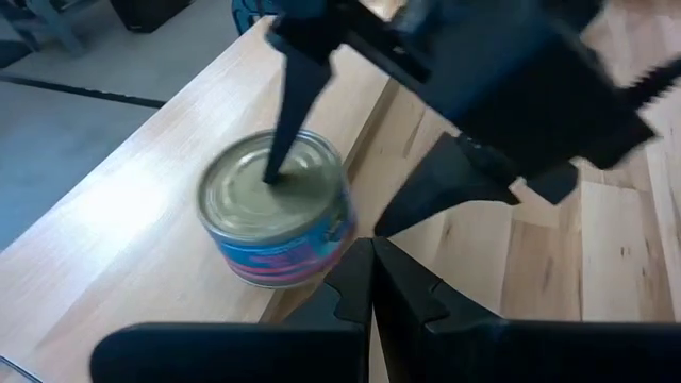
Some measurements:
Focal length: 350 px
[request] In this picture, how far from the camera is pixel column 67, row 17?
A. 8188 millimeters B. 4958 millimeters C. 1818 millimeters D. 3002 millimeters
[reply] D.
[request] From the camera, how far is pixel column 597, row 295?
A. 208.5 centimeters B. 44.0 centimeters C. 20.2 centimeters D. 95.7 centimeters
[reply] C.
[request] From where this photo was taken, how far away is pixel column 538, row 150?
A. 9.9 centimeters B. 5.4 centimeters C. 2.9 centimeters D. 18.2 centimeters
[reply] A.
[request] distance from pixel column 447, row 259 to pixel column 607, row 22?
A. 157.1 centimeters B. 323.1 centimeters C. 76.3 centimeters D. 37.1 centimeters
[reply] D.
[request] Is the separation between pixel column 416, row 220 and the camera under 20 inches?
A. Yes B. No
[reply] A.
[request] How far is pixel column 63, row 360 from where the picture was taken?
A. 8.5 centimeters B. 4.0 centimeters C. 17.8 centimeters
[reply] C.
